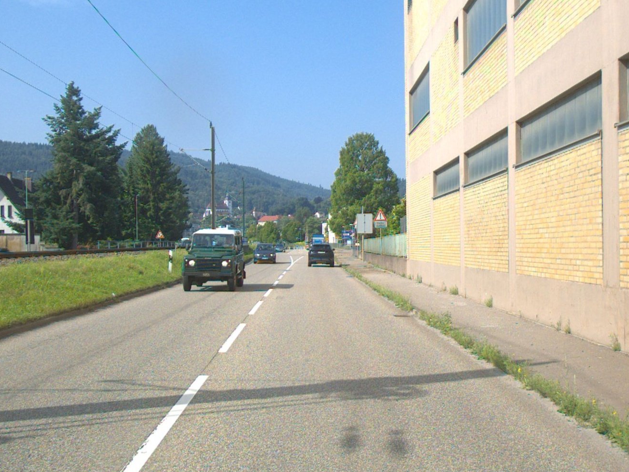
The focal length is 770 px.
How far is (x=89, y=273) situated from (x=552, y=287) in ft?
46.6

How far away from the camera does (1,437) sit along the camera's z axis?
6.24 meters

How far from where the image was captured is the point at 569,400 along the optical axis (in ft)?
23.4

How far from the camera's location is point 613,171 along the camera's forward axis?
35.3 feet

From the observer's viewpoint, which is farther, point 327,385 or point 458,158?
point 458,158

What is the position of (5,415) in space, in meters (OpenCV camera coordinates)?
(-2.79, 1.55, 7.00)

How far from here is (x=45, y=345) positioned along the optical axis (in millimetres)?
11939

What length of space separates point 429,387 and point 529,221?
7293mm

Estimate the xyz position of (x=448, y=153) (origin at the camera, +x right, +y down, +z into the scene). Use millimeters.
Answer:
(4057, -2371, 23475)

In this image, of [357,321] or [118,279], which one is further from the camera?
[118,279]

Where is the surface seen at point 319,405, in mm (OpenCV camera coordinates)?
(51, 1587, 7598)

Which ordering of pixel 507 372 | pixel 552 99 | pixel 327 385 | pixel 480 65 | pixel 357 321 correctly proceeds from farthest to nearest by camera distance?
1. pixel 480 65
2. pixel 357 321
3. pixel 552 99
4. pixel 507 372
5. pixel 327 385

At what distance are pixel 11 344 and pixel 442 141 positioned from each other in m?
16.0

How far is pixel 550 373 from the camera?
29.2 feet

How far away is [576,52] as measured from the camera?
12161 millimetres

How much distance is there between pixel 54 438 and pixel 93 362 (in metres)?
4.05

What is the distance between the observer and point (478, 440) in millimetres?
6303

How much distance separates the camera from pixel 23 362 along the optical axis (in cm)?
1005

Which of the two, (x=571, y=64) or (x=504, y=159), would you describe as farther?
(x=504, y=159)

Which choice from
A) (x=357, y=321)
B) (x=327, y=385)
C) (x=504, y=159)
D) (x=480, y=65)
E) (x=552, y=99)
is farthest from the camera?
(x=480, y=65)

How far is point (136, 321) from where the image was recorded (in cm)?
1558

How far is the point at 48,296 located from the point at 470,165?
11.3 metres

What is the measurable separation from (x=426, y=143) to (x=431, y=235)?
10.6 feet
